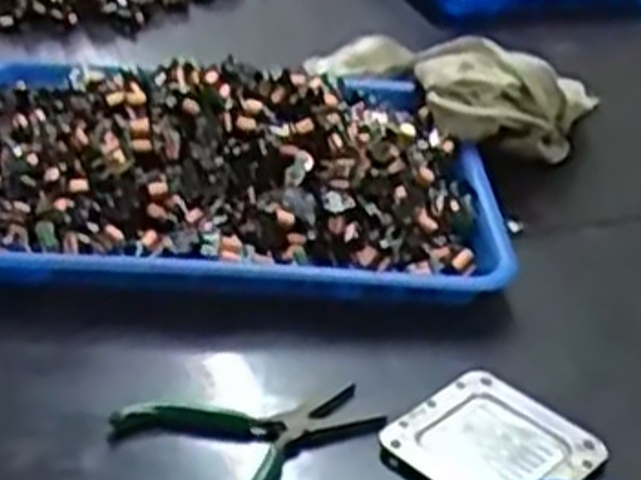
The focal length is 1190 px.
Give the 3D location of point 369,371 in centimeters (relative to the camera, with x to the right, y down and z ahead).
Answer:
(2.5, 6.8, 61.3)

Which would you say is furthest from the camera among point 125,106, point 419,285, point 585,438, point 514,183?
point 514,183

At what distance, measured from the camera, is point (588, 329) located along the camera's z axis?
2.140 feet

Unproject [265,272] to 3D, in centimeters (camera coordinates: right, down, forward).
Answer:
(-3.0, 1.8, 63.8)

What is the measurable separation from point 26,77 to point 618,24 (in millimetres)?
552

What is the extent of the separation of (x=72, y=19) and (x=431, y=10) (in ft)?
1.024

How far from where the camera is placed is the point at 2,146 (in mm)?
702

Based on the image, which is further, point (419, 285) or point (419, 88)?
point (419, 88)

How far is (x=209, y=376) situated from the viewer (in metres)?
0.600

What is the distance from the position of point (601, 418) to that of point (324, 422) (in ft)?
0.453

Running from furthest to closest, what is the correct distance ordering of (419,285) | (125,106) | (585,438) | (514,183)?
1. (514,183)
2. (125,106)
3. (419,285)
4. (585,438)

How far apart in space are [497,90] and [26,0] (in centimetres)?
40.3

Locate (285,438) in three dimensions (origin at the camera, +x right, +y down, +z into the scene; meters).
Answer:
(-0.016, 0.092, 0.547)

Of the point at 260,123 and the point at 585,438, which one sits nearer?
the point at 585,438

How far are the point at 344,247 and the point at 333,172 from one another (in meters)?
0.045

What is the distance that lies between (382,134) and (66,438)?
0.285 m

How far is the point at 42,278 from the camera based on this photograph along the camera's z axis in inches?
24.33

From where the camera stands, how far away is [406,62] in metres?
0.880

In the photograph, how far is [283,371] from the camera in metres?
0.605

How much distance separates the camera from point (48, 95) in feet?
2.472

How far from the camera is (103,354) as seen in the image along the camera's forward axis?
59.7 centimetres

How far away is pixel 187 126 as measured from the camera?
2.262 ft

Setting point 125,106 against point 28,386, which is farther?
point 125,106
